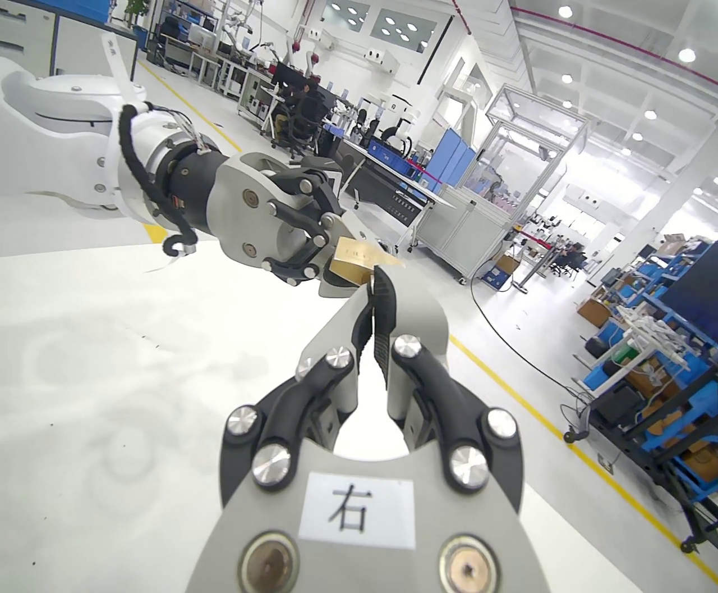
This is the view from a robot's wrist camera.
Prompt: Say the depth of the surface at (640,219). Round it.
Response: The surface at (640,219) sits about 507 cm away.

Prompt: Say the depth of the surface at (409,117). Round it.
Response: The surface at (409,117) sits about 399 cm away.

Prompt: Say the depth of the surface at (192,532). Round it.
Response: The surface at (192,532) sits about 22 cm away.

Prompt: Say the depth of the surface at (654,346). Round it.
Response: The surface at (654,346) sits about 213 cm away.

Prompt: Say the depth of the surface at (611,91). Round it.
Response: The surface at (611,91) sits about 457 cm away.

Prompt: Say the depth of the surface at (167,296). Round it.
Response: The surface at (167,296) sits about 40 cm away.

